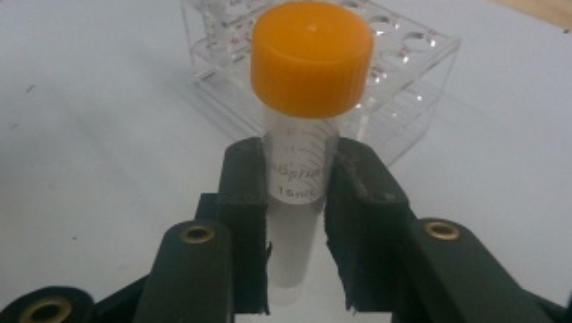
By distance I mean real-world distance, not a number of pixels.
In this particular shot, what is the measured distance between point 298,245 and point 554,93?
11.38 inches

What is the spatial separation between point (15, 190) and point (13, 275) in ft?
0.198

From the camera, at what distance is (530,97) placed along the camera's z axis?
0.995ft

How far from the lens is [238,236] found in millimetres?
75

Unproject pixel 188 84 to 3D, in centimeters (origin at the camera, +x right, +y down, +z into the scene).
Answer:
(-7.5, -5.9, 30.7)

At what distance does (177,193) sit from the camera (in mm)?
242

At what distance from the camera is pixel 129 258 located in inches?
8.39

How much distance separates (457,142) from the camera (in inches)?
10.75

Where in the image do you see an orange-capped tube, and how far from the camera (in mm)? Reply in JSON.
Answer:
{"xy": [301, 140], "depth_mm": 75}

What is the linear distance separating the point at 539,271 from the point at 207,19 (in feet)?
0.780

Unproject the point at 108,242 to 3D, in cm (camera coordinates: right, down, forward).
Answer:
(-9.9, 4.5, 21.9)

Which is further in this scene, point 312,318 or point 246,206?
point 312,318

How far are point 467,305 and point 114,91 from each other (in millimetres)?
299

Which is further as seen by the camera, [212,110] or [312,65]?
[212,110]

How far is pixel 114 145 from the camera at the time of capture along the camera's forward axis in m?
0.266

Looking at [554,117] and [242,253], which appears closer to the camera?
[242,253]

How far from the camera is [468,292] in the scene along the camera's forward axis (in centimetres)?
5.8

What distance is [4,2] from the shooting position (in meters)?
0.382
